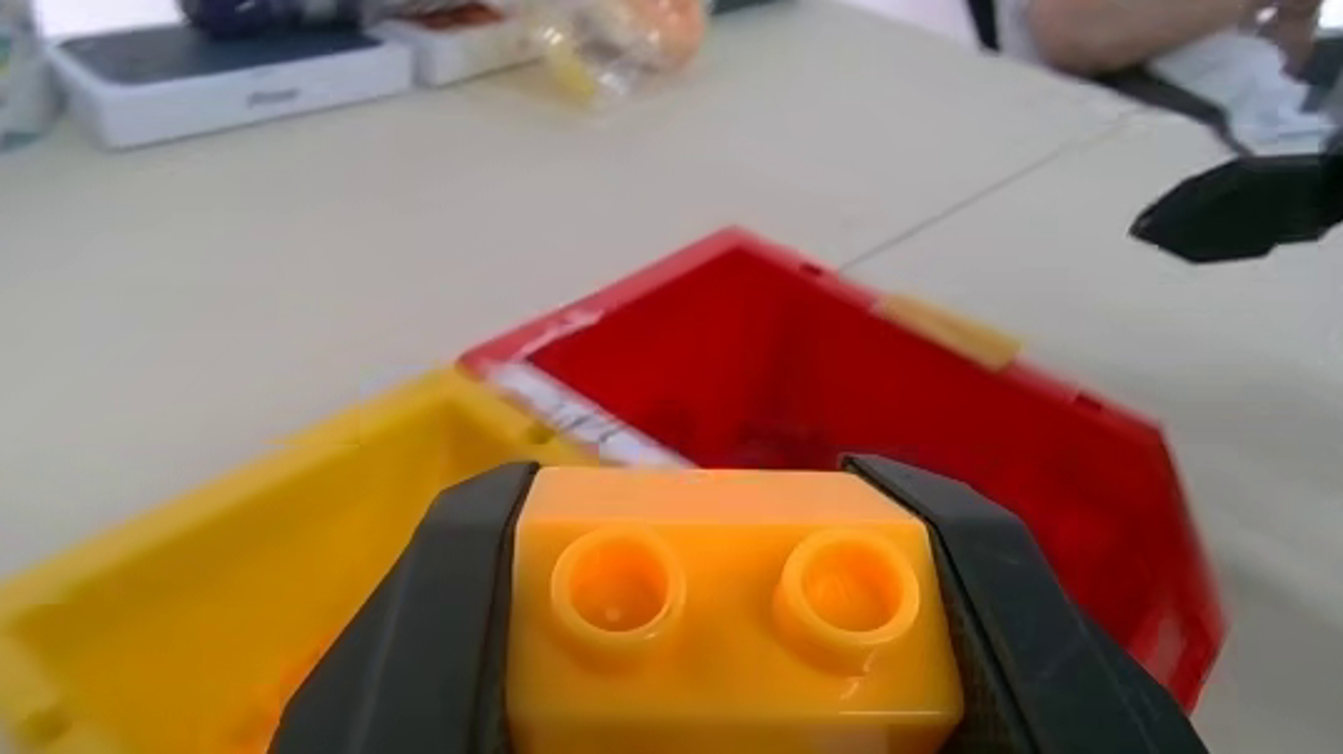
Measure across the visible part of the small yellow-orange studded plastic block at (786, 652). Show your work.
Physical span ≈ 3.2 cm
Opposite edges: (510, 649), (952, 655)
Span in the image = sqrt((952 - 510)^2 + (655 - 649)^2) = 442 px
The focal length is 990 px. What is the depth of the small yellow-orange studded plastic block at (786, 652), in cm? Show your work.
Depth = focal length * physical span / span in the image = 990 * 3.2 / 442 = 7.2 cm
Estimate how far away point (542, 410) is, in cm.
23.7
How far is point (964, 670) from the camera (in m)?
0.069
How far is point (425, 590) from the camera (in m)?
0.073
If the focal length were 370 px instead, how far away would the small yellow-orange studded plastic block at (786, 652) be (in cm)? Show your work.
Depth = focal length * physical span / span in the image = 370 * 3.2 / 442 = 2.7 cm
